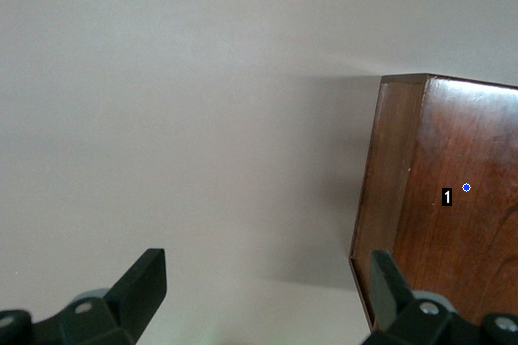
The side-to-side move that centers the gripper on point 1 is 222mm right.
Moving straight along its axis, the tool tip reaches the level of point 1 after 250mm.
